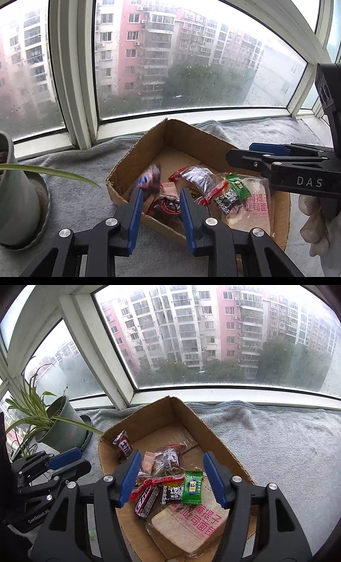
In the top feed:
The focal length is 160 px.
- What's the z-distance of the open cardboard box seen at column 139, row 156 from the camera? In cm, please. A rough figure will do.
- 23 cm
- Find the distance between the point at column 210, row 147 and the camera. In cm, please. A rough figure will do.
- 28 cm
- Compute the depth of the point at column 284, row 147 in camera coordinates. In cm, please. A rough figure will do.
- 16 cm
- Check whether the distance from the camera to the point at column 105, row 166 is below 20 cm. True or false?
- False
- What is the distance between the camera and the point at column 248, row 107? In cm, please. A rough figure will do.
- 50 cm
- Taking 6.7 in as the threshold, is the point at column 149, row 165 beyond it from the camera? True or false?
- True
